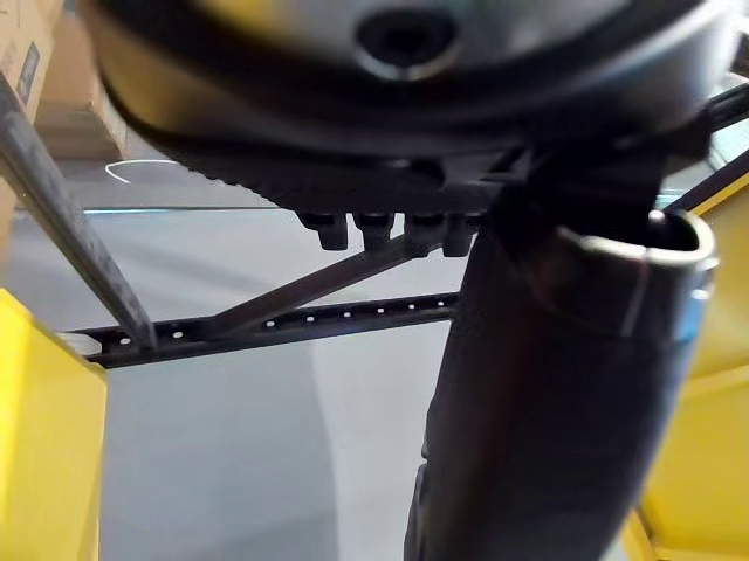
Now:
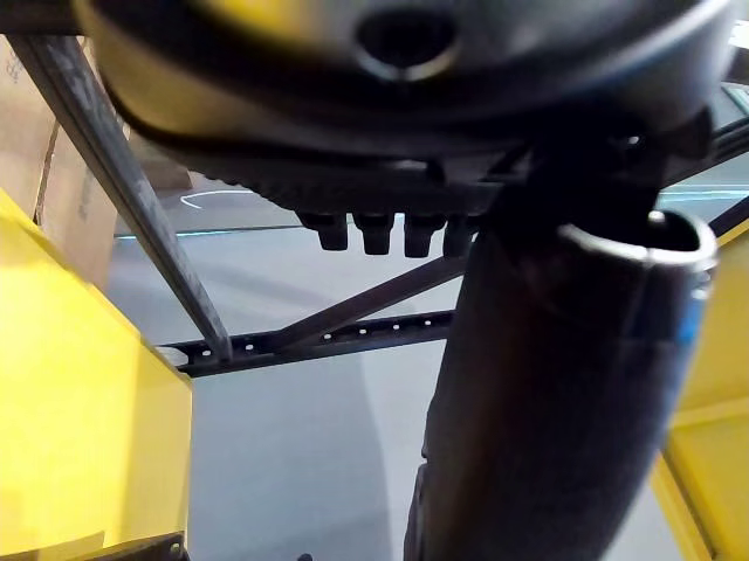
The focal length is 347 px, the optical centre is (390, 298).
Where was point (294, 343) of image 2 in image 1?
[230, 330]
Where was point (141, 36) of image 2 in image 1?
on the gripper
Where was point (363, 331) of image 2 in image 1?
[310, 318]
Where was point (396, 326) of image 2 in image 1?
[346, 314]
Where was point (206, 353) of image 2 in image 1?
[125, 341]
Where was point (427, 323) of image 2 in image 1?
[380, 310]
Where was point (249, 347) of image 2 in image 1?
[178, 335]
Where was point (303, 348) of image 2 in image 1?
[242, 336]
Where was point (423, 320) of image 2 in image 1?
[376, 308]
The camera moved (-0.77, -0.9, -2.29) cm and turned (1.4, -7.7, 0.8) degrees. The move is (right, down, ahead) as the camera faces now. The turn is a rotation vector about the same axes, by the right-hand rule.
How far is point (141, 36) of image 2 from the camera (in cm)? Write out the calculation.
Same point in image 1: it moves with the camera, so can't triangulate
Depth by eye ≈ 4.1 cm
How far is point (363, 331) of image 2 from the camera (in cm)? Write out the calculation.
Same point in image 1: (310, 318)
Lens distortion: small
With the camera's turn undone = (310, 318) rotated by (-1.4, 7.7, -0.8) degrees = (358, 327)
Shift in x = 358 − 363 = -5 px, too small to triangulate
Depth by eye ≈ 59.5 cm
